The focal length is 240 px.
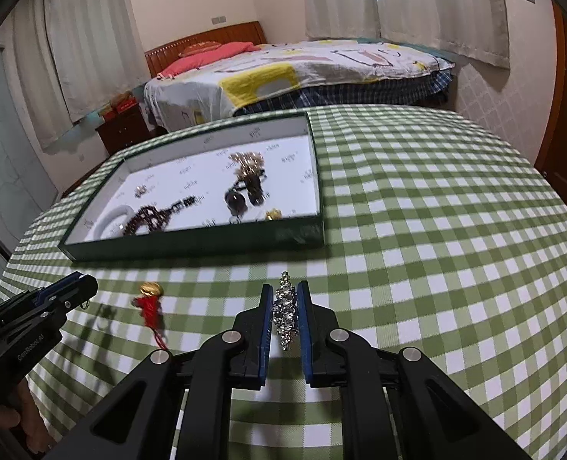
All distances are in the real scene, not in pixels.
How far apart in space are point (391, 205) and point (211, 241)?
157 mm

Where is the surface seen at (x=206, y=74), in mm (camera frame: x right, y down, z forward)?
(-274, -548, 666)

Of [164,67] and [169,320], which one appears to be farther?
[164,67]

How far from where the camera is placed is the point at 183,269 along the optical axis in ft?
0.616

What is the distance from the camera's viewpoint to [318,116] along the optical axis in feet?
1.349

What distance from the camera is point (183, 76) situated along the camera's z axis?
1.314 m

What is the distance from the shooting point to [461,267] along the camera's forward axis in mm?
140

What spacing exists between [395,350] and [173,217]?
0.787 ft

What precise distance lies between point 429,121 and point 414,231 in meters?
0.302

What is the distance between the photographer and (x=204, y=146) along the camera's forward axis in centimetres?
33.4

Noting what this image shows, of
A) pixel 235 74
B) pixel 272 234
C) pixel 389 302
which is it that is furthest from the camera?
pixel 235 74

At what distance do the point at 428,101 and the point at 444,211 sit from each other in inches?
52.84

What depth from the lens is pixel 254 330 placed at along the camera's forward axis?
0.085 metres

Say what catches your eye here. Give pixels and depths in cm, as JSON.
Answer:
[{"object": "checked tablecloth", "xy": [436, 244], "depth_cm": 16.0}]

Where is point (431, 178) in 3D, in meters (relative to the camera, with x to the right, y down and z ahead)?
(0.160, -0.056, 0.215)

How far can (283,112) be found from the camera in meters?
0.459

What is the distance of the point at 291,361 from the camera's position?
124 mm

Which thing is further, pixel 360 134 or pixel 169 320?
pixel 360 134
